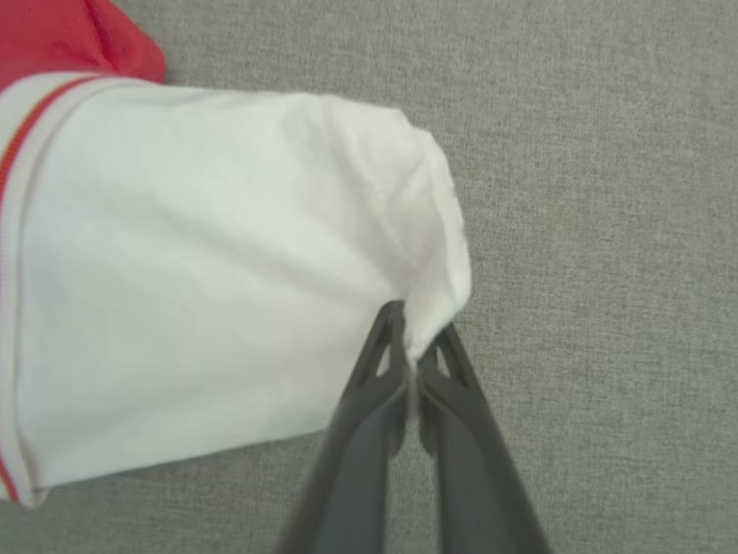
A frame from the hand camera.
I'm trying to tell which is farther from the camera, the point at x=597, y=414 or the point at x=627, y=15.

The point at x=627, y=15.

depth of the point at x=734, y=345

16.6 cm.

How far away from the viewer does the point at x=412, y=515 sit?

15.3 cm.

